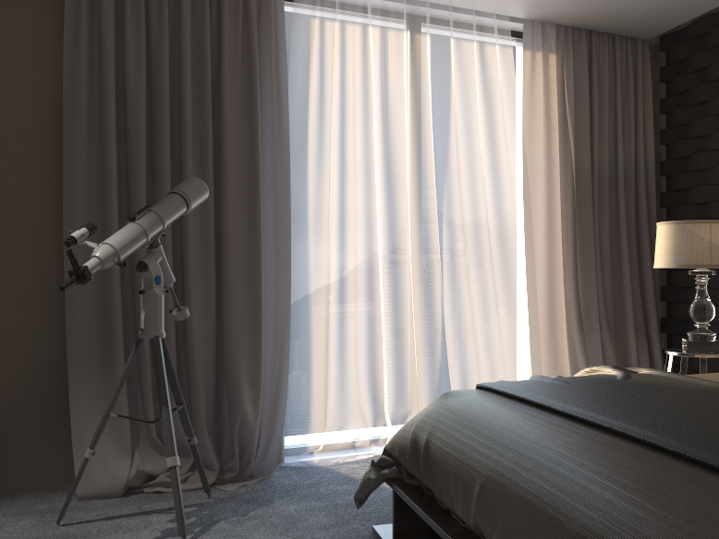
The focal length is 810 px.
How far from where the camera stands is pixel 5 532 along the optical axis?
129 inches

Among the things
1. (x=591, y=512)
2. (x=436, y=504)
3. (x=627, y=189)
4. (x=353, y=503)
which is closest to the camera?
(x=591, y=512)

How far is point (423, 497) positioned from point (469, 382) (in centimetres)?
202

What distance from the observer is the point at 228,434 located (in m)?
4.04

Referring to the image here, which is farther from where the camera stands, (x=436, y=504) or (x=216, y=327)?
(x=216, y=327)

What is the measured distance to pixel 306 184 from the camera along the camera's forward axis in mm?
4288

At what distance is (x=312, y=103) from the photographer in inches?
170

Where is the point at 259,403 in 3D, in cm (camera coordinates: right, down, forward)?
(-47, 64, 396)

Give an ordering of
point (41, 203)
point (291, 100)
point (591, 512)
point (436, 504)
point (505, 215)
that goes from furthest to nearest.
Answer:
1. point (505, 215)
2. point (291, 100)
3. point (41, 203)
4. point (436, 504)
5. point (591, 512)

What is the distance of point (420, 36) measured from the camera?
14.8ft

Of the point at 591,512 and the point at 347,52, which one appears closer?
the point at 591,512

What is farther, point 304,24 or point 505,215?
point 505,215

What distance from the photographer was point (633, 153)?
5.03 m

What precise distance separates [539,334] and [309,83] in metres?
1.98

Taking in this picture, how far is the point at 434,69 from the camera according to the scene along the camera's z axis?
4596 mm

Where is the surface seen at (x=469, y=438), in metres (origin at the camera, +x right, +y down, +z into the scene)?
(0.32, 0.50, 2.37)

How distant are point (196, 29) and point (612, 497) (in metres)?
3.20

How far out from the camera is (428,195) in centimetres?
451

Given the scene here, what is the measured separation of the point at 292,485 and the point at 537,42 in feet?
9.46

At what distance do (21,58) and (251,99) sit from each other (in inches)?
40.2

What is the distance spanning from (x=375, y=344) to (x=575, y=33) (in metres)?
2.30

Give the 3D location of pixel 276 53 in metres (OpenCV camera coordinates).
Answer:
(-0.41, -1.10, 4.19)

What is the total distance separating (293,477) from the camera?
399 cm
